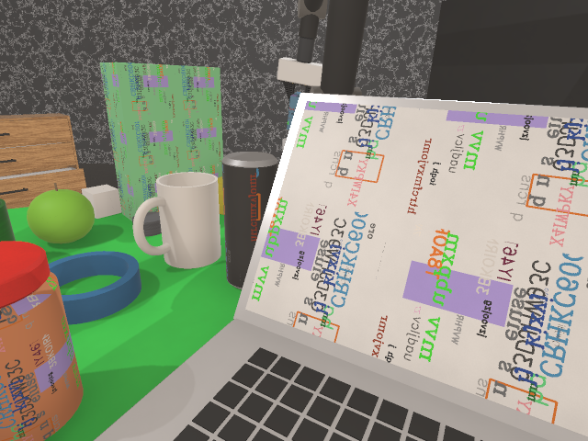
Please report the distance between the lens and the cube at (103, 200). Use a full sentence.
The depth at the cube at (103, 200) is 54.0 cm.
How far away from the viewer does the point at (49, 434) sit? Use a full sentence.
The depth of the point at (49, 434) is 21.0 cm.
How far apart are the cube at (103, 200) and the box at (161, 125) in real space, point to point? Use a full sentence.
The box at (161, 125) lies at a distance from the cube at (103, 200) of about 14.8 cm.
